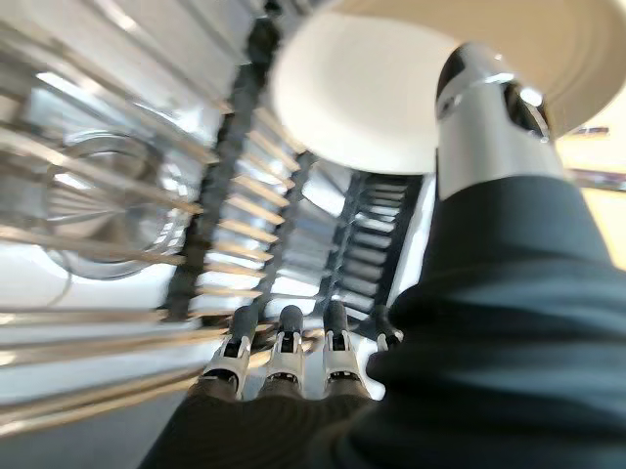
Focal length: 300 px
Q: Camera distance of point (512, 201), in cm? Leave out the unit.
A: 5.8
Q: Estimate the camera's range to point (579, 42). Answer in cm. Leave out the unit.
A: 15.4
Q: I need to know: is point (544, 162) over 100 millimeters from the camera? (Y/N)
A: N
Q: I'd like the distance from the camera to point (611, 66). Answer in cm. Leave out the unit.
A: 15.8
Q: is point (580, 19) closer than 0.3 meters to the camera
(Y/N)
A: Y
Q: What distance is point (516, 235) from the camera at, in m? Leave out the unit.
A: 0.055
